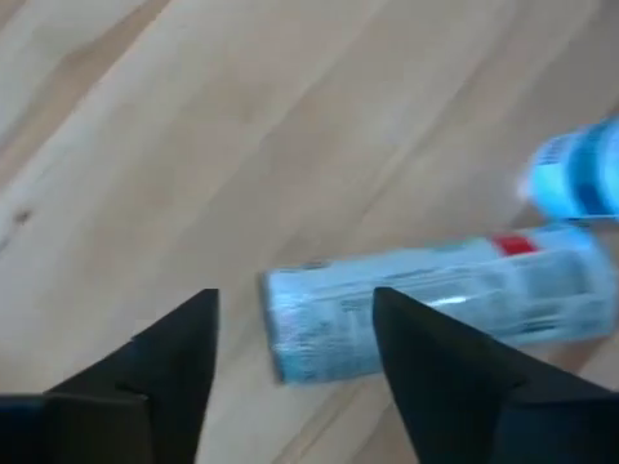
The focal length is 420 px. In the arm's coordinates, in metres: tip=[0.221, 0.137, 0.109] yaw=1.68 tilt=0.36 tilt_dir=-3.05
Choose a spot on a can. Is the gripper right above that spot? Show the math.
Can: at (526, 282)
Spot straight below the gripper: (280, 273)
Gap right in the picture ≈ 0.082 m
Gap up in the picture ≈ 0.003 m
Picture right, in the arm's axes = (cos(yaw), sin(yaw)) = (cos(1.68), sin(1.68)) = (-0.109, 0.994)
Picture up, in the arm's axes = (-sin(yaw), cos(yaw)) = (-0.994, -0.109)
Move = gap right · picture right + gap up · picture up = 0.082 · (-0.109, 0.994) + 0.003 · (-0.994, -0.109) = (-0.012, 0.081) m
Goal = tip + move = (0.221, 0.137) + (-0.012, 0.081) = (0.209, 0.218) m
Distance to move = √((-0.012)² + 0.081²) = 0.082 m
Lined up (within 0.02 m)? 0.082 ≥ 0.02, so no
